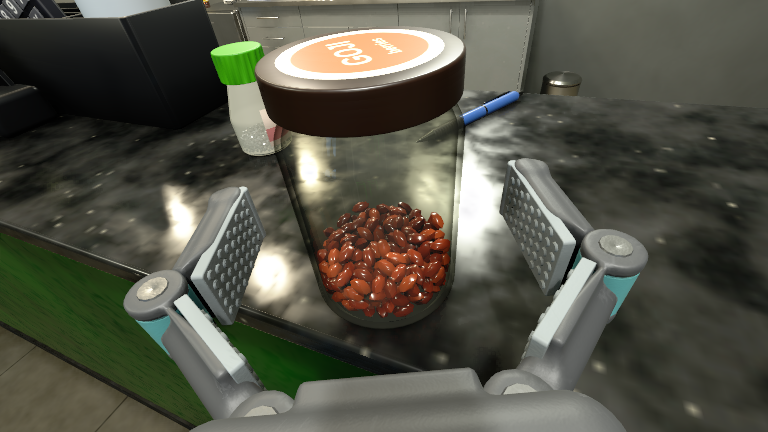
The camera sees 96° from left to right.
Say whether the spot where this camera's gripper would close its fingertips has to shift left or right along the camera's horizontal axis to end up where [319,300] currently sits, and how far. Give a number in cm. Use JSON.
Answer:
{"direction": "left", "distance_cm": 3.2}

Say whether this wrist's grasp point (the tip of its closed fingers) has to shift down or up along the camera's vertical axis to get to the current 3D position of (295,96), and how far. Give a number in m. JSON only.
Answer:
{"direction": "up", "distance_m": 0.026}

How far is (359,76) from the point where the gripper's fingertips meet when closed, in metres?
0.05

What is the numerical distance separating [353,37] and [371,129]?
5.5cm

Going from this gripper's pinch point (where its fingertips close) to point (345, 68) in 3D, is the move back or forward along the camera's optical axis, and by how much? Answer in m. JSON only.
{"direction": "back", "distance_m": 0.033}

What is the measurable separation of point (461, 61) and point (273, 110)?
0.195ft

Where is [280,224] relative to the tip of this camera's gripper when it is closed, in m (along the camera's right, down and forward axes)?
(-0.067, 0.013, 0.094)

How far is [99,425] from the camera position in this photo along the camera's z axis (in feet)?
4.05

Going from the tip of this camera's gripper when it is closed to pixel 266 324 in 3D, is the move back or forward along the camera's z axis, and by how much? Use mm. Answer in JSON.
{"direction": "forward", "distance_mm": 42}

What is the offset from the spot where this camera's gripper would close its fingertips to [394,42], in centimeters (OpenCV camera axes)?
(0.5, -5.4, -1.5)

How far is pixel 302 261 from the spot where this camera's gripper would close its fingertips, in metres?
0.09

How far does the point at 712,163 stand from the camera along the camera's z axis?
0.24 meters

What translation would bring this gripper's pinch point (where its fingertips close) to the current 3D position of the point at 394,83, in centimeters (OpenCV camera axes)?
(0.5, -2.8, -4.4)

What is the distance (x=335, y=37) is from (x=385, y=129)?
0.06 meters

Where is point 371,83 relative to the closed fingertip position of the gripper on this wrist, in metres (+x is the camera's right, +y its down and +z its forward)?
(-0.002, -0.028, -0.044)

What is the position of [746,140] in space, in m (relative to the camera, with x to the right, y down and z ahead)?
(0.273, -0.057, 0.260)

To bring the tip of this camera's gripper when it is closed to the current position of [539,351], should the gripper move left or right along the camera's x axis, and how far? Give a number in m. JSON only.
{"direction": "right", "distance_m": 0.035}

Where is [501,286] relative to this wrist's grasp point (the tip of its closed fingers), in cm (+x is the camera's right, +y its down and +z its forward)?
(6.2, 4.3, 4.1)

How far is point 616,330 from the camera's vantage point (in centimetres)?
15.4

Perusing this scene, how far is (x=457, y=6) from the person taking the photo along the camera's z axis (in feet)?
7.06
